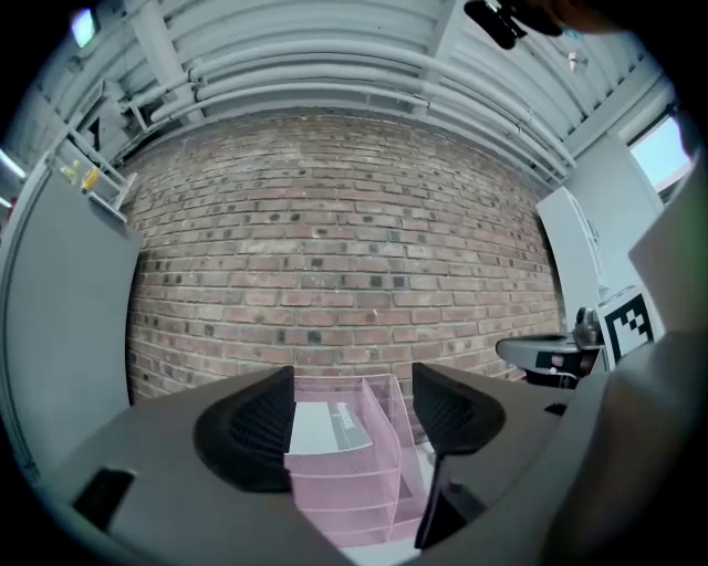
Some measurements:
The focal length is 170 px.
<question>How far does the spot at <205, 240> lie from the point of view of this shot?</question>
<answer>51.1cm</answer>
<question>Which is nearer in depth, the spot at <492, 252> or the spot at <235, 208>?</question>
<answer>The spot at <235, 208></answer>
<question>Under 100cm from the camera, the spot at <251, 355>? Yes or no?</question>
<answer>Yes</answer>
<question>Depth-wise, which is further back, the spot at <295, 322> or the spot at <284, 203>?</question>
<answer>The spot at <284, 203></answer>
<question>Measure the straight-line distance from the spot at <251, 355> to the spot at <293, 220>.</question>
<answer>47.8cm</answer>
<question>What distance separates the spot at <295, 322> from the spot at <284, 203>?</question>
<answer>44.3cm</answer>
